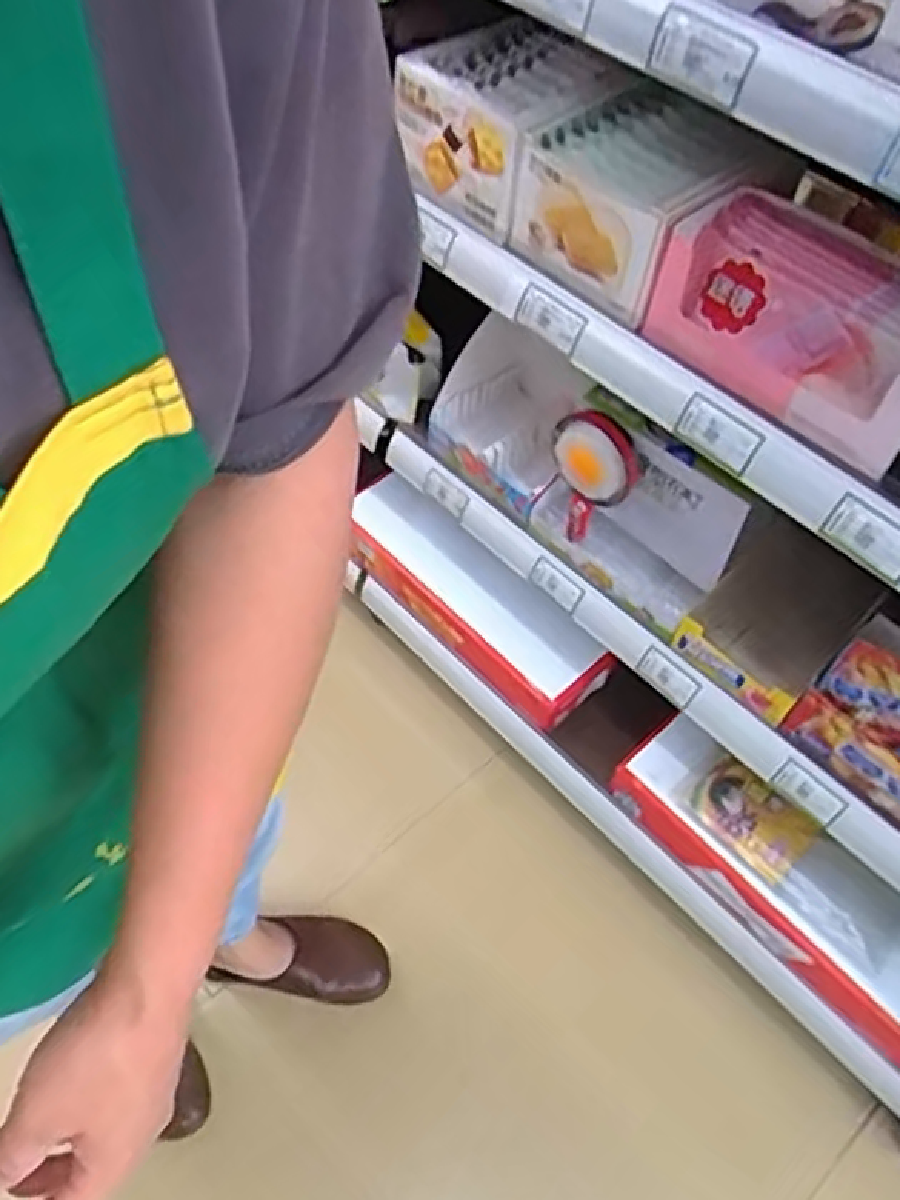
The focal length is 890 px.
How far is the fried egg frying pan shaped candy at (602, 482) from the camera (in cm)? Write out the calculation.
Endpoints: (564, 418), (583, 538)
Physical size ≈ 11.5 cm
Apparent size = √((583 - 564)² + (538 - 418)²) = 121 px
Distance = focal length · physical size / apparent size = 890 · 11.5 / 121 = 84.6 cm
